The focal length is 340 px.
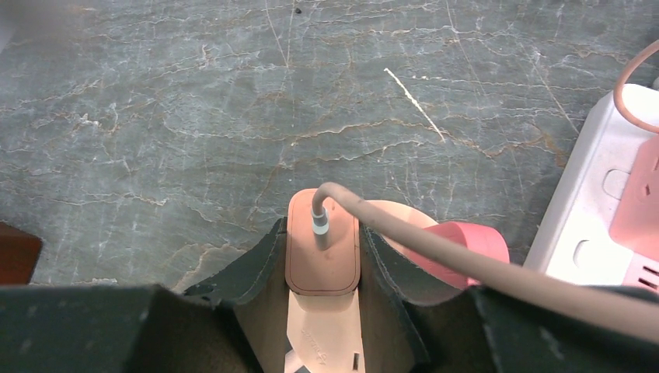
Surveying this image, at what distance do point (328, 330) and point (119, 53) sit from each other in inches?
11.21

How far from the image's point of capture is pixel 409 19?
0.827 ft

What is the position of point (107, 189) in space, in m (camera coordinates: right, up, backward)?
(-0.164, -0.001, -0.248)

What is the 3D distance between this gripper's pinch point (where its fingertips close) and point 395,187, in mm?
83

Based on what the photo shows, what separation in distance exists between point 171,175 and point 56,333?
231 mm

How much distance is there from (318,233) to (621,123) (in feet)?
0.58

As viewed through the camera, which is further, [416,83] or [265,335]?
[416,83]

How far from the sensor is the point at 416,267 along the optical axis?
3.57 inches

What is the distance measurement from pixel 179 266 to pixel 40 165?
0.15 meters

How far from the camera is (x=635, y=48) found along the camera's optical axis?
0.722 ft

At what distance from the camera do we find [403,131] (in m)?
0.23

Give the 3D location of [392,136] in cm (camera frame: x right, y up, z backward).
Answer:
(4.3, 3.5, -22.7)

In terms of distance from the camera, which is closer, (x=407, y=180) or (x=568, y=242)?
(x=568, y=242)

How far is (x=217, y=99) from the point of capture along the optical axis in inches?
10.12

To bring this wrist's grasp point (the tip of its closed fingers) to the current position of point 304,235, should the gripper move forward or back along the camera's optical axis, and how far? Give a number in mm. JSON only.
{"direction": "back", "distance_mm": 25}

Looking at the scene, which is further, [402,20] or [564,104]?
[402,20]

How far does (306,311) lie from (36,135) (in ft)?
0.89

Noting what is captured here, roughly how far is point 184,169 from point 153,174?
0.97 inches

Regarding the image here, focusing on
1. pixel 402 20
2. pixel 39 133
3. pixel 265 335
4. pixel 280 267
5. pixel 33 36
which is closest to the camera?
pixel 265 335

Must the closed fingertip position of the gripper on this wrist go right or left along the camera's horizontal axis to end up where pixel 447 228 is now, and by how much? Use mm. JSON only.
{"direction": "right", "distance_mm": 47}

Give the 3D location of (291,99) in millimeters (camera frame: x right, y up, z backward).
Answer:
(-27, 65, -247)

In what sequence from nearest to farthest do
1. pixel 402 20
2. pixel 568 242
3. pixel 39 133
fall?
pixel 568 242 < pixel 402 20 < pixel 39 133

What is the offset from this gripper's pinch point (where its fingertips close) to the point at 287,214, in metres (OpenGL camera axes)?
(-0.026, -0.001, -0.073)

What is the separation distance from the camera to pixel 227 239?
223 mm

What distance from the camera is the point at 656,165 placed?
15.3cm

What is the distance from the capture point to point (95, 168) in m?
0.26

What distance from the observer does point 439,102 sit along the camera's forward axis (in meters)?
0.23
